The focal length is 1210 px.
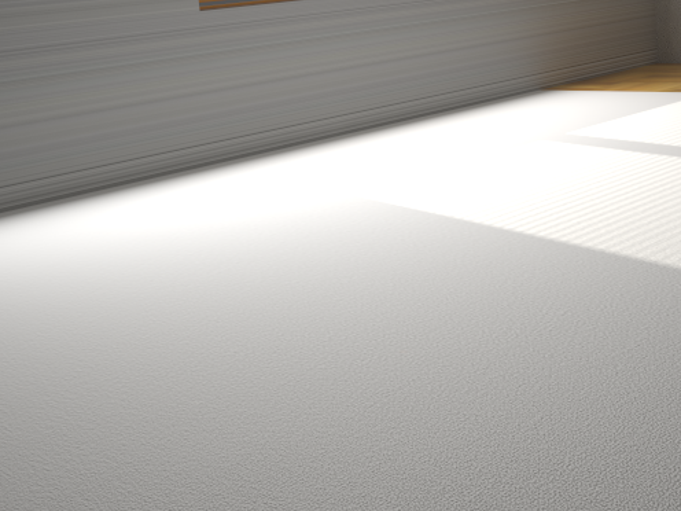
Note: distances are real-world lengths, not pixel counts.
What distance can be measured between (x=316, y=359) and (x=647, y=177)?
2.02 meters

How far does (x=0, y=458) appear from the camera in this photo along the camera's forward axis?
87.0 inches

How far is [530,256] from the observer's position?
3.28 meters

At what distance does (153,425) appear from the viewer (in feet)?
7.55

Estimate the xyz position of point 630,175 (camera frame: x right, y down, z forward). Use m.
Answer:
(1.03, -0.29, 4.27)

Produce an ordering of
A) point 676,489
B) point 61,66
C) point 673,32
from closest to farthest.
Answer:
point 676,489
point 61,66
point 673,32

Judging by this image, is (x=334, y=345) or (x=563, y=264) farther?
(x=563, y=264)

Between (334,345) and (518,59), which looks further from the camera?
(518,59)

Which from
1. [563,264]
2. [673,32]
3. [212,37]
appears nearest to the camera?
[563,264]

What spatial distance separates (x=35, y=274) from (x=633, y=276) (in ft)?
5.62

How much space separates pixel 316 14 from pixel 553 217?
2324mm

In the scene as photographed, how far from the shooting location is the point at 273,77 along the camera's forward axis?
217 inches

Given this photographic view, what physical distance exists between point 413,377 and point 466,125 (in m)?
3.55

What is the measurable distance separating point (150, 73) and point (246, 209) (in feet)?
3.48

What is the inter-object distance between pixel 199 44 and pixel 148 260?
1808 mm

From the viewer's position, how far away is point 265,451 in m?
2.13

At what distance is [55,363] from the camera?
8.93ft

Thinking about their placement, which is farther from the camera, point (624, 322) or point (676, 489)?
point (624, 322)

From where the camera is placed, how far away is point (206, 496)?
6.47 feet

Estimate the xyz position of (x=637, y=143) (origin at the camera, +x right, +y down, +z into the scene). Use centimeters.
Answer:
(122, -46, 492)

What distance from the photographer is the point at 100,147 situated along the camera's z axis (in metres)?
4.87

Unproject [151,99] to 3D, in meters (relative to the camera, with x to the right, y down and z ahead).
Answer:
(-0.78, -0.65, 5.03)

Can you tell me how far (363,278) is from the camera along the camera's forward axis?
3.21 metres
